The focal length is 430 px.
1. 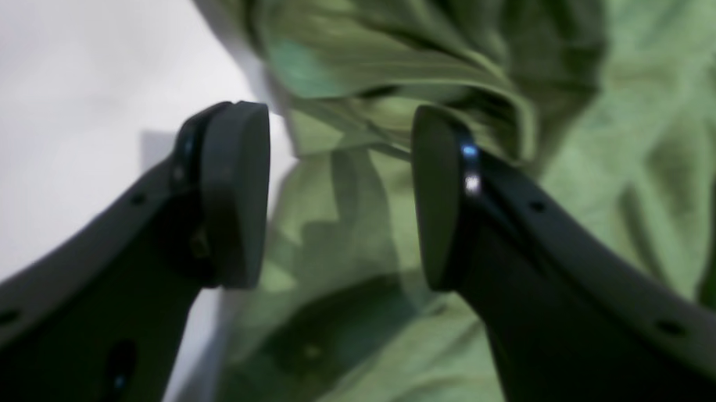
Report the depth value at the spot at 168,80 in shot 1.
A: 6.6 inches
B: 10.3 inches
A
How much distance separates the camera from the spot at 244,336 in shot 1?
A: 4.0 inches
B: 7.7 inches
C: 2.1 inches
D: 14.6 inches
B
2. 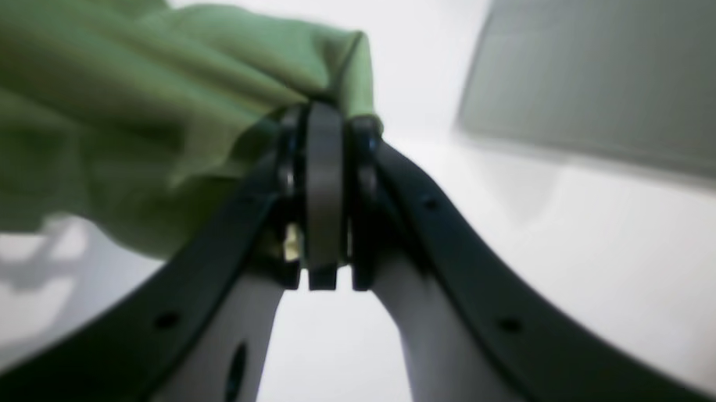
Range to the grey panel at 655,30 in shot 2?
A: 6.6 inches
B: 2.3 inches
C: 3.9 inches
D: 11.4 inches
D
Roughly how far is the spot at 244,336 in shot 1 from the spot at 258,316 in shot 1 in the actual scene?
0.5 inches
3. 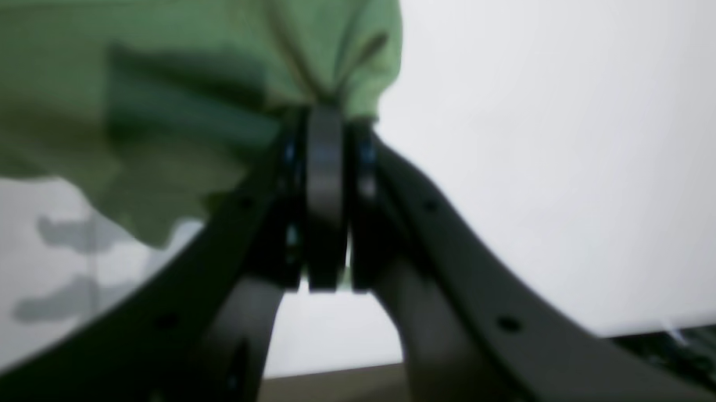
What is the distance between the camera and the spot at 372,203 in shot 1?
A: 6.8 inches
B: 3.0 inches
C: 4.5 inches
A
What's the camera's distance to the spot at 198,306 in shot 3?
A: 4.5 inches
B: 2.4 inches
B
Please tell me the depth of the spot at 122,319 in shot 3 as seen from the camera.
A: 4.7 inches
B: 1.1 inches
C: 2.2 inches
C
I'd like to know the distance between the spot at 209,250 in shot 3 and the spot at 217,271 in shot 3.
0.2 inches
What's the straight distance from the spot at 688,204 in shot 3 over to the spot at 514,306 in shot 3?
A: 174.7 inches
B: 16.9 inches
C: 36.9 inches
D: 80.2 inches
B
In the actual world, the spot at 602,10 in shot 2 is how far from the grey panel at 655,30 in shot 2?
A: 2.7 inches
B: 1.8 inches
B
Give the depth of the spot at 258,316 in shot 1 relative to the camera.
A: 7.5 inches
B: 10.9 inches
A
